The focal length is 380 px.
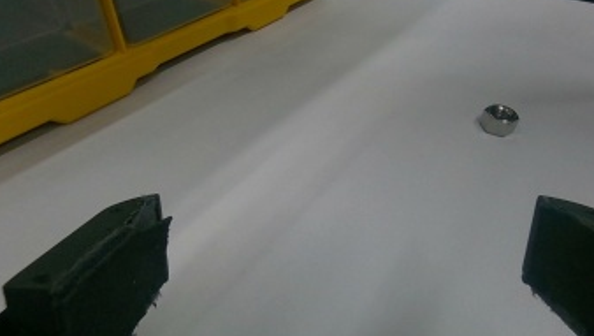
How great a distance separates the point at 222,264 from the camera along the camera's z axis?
0.182 m

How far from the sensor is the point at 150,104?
0.279 m

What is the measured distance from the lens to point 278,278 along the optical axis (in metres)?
0.176

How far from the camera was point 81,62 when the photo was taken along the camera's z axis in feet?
0.869

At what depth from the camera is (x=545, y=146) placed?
0.251 meters

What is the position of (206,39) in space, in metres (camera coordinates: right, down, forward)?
(-0.077, -0.109, 0.334)

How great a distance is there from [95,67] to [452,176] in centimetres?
24.5

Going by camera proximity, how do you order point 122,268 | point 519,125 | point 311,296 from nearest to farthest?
point 122,268 < point 311,296 < point 519,125

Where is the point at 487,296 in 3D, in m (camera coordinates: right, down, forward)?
(0.088, 0.059, 0.170)

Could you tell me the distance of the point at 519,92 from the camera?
11.83 inches

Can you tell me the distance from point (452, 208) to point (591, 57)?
265mm

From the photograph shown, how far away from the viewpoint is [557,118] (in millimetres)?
275

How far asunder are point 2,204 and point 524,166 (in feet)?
1.000

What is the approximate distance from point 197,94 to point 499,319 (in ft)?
0.792

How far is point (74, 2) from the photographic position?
0.247 m

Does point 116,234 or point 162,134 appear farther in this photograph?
point 162,134

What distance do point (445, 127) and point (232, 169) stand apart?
15.0cm

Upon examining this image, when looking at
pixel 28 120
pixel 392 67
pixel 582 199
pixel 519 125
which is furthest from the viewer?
pixel 392 67

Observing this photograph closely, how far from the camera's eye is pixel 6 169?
22.8 centimetres

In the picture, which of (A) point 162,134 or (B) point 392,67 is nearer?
(A) point 162,134

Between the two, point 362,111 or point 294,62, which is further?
point 294,62

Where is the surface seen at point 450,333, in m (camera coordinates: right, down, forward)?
(0.066, 0.071, 0.157)

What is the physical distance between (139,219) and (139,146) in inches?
7.30
